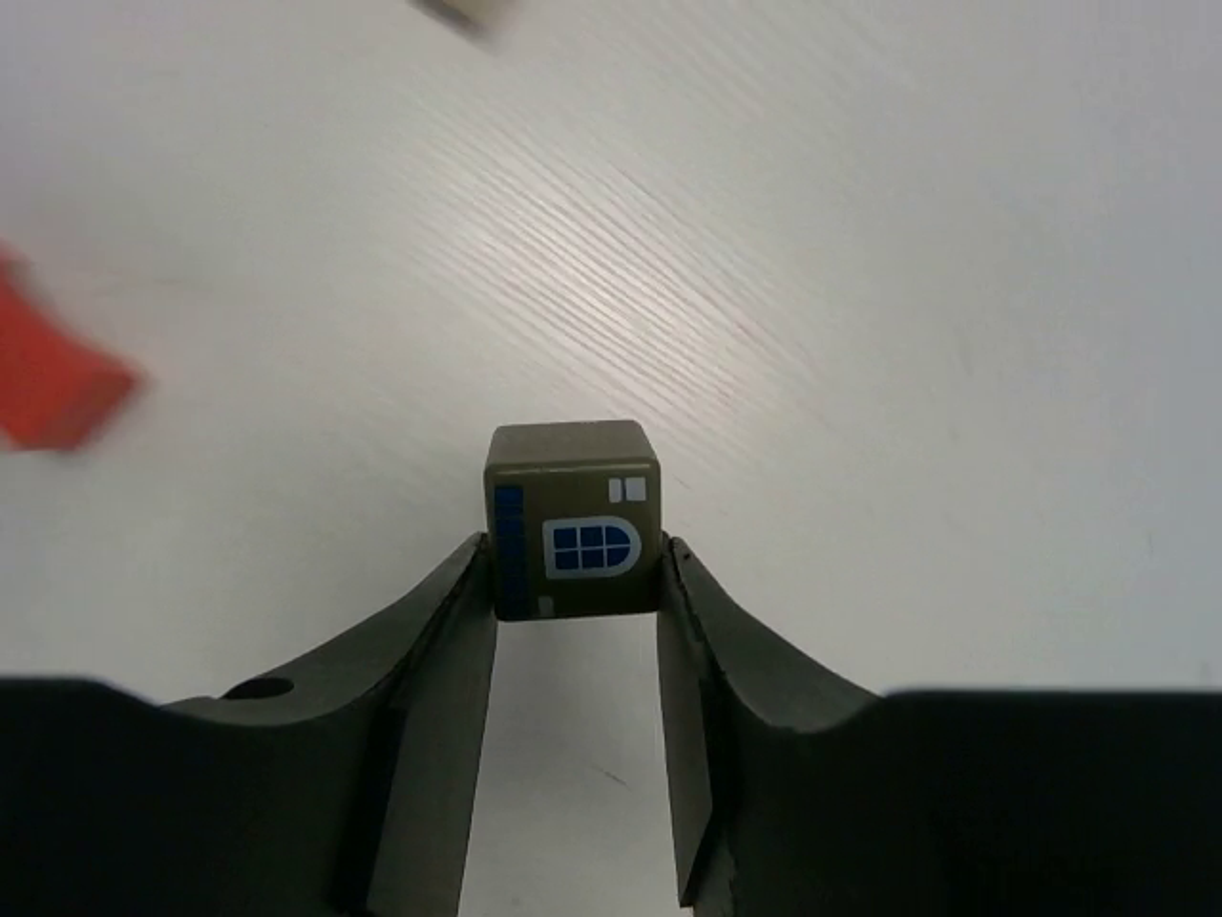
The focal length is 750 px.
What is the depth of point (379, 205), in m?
0.22
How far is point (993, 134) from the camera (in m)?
0.23
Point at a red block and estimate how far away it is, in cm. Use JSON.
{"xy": [62, 386], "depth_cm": 19.6}
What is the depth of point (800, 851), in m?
0.05
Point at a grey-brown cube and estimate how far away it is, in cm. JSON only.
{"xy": [569, 488], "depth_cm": 12.4}
